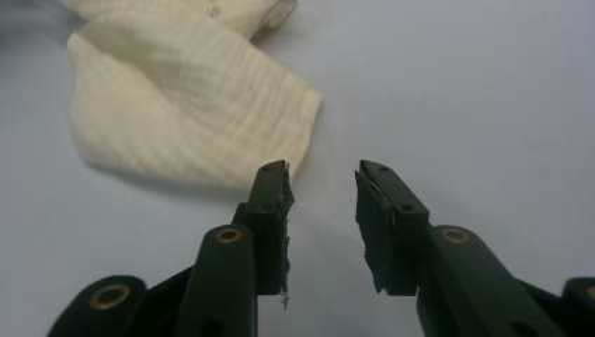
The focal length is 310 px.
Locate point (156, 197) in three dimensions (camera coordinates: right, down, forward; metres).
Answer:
(-0.077, 0.016, 0.167)

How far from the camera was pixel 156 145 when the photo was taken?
16.4 cm

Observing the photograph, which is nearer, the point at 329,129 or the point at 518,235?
the point at 518,235

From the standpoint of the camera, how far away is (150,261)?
0.490 feet

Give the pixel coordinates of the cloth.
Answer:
(188, 111)

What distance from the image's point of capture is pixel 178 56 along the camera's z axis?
173 millimetres

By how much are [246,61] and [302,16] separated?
74 millimetres

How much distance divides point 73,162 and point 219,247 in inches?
6.68

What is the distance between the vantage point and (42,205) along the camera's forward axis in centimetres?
17.3

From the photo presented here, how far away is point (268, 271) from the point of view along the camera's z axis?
0.250 feet

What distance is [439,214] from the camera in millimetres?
142

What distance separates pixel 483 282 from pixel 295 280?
0.310 feet

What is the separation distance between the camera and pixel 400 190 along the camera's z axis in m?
0.083

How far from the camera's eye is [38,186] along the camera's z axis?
0.180 meters

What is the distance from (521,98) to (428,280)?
0.496 ft

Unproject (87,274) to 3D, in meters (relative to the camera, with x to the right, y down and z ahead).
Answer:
(-0.104, 0.053, 0.151)

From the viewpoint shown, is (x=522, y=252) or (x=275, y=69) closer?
(x=522, y=252)
